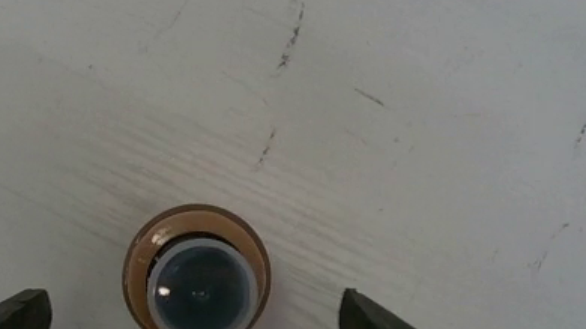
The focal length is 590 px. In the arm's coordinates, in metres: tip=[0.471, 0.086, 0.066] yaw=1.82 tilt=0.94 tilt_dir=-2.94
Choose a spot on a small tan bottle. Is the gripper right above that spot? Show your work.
Small tan bottle: pixel (196, 278)
Spot straight below the gripper: (192, 307)
Gap right in the image ≈ 0.001 m
Gap up in the image ≈ 0.008 m
Image right, in the arm's axes = (cos(yaw), sin(yaw)) = (cos(1.82), sin(1.82)) = (-0.247, 0.969)
Image up, in the arm's axes = (-sin(yaw), cos(yaw)) = (-0.969, -0.247)
Move = gap right × image right + gap up × image up = 0.001 × (-0.247, 0.969) + 0.008 × (-0.969, -0.247) = (-0.008, -0.001) m
New position = tip + move = (0.471, 0.086) + (-0.008, -0.001) = (0.463, 0.085) m
Length of the move = √((-0.008)² + (-0.001)²) = 0.008 m
Lined up (within 0.02 m)? 0.008 < 0.02, so yes
